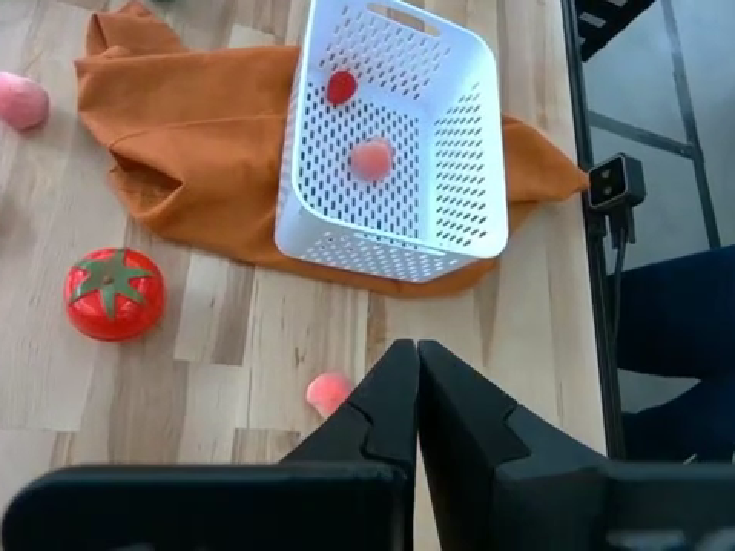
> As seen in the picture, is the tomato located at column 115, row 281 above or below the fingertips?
Above.
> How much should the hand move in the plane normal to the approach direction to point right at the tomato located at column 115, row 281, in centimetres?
Left: 15.7 centimetres and down: 4.0 centimetres.
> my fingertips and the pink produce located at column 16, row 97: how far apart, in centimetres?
33.2 centimetres.
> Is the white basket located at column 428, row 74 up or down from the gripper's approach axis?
Up.
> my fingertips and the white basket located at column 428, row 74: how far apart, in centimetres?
36.8 centimetres.
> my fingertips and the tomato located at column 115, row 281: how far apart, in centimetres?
22.9 centimetres.
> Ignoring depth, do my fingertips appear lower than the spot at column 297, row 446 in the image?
No.
